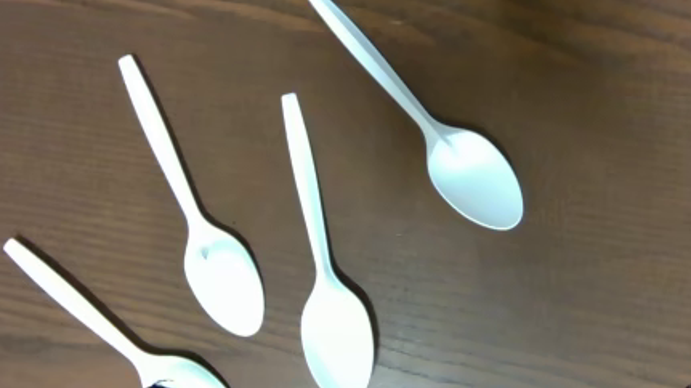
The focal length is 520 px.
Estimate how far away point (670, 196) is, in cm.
27.4
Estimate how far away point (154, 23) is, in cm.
28.8
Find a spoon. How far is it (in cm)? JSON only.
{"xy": [222, 273], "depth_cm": 28.3}
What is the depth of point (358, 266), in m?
0.281
